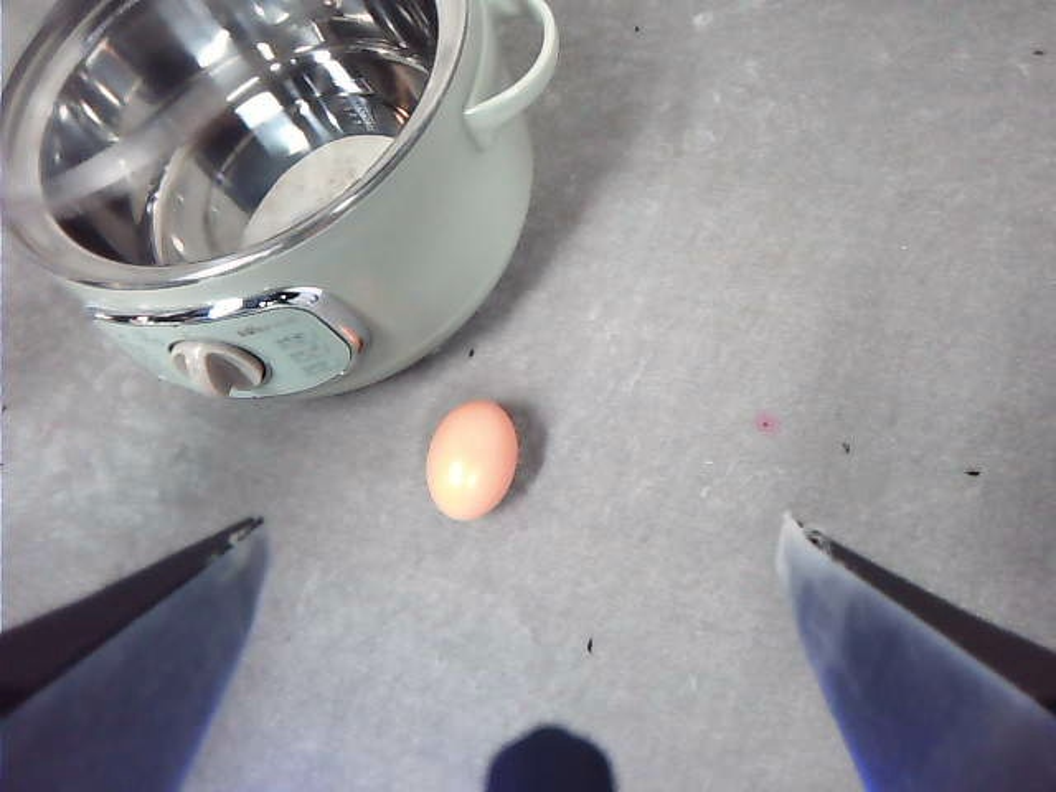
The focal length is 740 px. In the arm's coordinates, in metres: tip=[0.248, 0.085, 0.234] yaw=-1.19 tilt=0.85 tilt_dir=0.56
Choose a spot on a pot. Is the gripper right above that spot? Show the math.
Pot: at (273, 190)
Spot straight below the gripper: (635, 673)
Offset right in the picture ≈ -0.201 m
Offset up in the picture ≈ 0.275 m
Picture right, in the arm's axes = (cos(yaw), sin(yaw)) = (cos(-1.19), sin(-1.19)) = (0.372, -0.928)
Picture up, in the arm's axes = (-sin(yaw), cos(yaw)) = (0.928, 0.372)
Move = offset right × picture right + offset up × picture up = -0.201 × (0.372, -0.928) + 0.275 × (0.928, 0.372) = (0.180, 0.289) m
Goal = tip + move = (0.248, 0.085) + (0.180, 0.289) = (0.428, 0.374) m
Distance to move = √(0.180² + 0.289²) = 0.340 m
Lined up (within 0.02 m)? 0.340 ≥ 0.02, so no
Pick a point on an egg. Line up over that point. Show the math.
Egg: at (471, 462)
Spot straight below the gripper: (635, 673)
Offset right in the picture ≈ -0.068 m
Offset up in the picture ≈ 0.089 m
Picture right, in the arm's axes = (cos(yaw), sin(yaw)) = (cos(-1.19), sin(-1.19)) = (0.372, -0.928)
Picture up, in the arm's axes = (-sin(yaw), cos(yaw)) = (0.928, 0.372)
Move = offset right × picture right + offset up × picture up = -0.068 × (0.372, -0.928) + 0.089 × (0.928, 0.372) = (0.057, 0.096) m
Goal = tip + move = (0.248, 0.085) + (0.057, 0.096) = (0.305, 0.181) m
Distance to move = √(0.057² + 0.096²) = 0.112 m
Lined up to begin with (within 0.02 m)? 0.112 ≥ 0.02, so no
